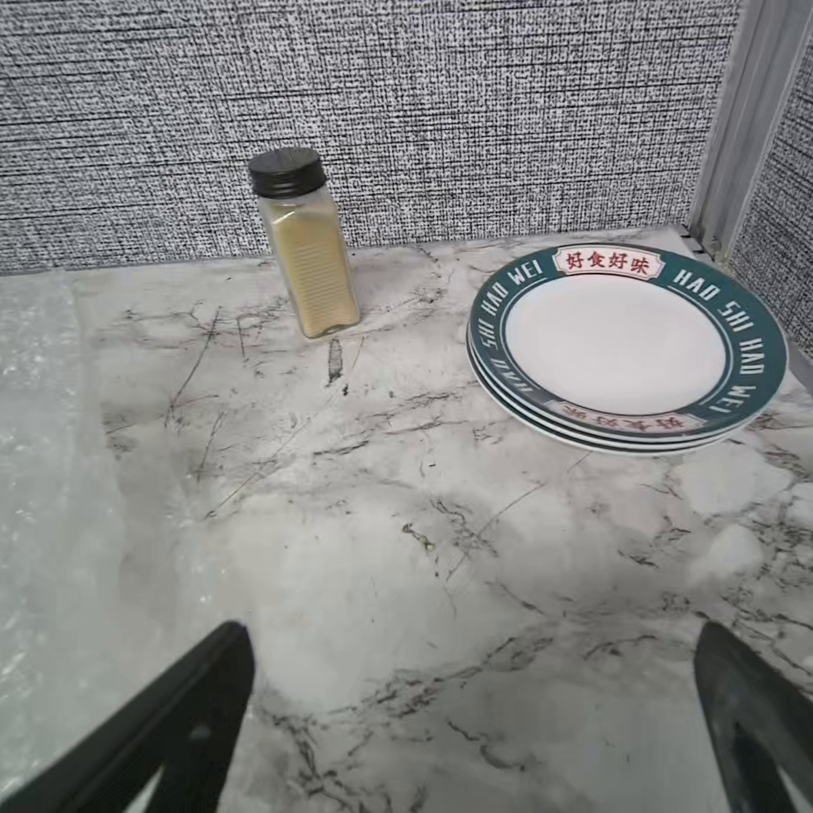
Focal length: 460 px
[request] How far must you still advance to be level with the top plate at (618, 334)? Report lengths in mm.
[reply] Something like 231 millimeters.
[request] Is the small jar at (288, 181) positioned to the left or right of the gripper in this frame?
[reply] Left, I think.
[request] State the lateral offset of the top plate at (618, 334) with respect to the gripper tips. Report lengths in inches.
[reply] For the top plate at (618, 334): 3.8 inches to the right.
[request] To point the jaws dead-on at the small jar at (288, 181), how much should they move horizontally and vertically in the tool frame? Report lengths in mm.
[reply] In the gripper's frame, pointing the fingers straight at the small jar at (288, 181) calls for a shift of 109 millimeters to the left and 73 millimeters up.
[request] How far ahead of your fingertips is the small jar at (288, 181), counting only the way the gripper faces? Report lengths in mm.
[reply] Looks like 222 millimeters.
